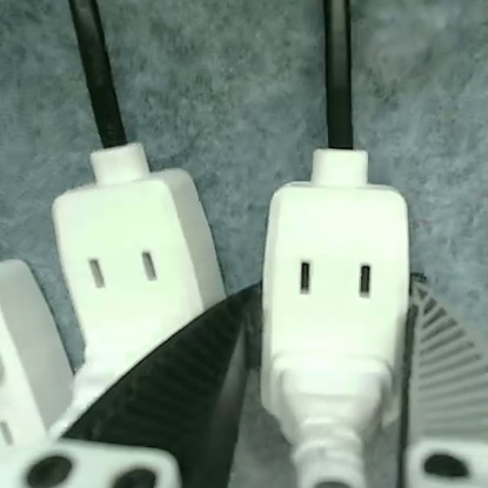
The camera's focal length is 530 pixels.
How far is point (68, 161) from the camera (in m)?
0.129
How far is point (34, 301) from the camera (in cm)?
13.4
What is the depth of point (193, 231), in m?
0.112
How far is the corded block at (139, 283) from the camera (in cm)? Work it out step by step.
Physical size ≈ 3.3 cm
Edges: (68, 286), (221, 280)
Size in the image = √((221 − 68)² + (286 − 280)²) = 153 px
Depth = focal length × physical size / size in the image = 530 × 3.3 / 153 = 11.4 cm
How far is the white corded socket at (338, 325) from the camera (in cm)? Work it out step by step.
Physical size ≈ 2.9 cm
Edges: (263, 324), (403, 327)
Size in the image = √((403 − 263)² + (327 − 324)²) = 140 px
Depth = focal length × physical size / size in the image = 530 × 2.9 / 140 = 11.0 cm
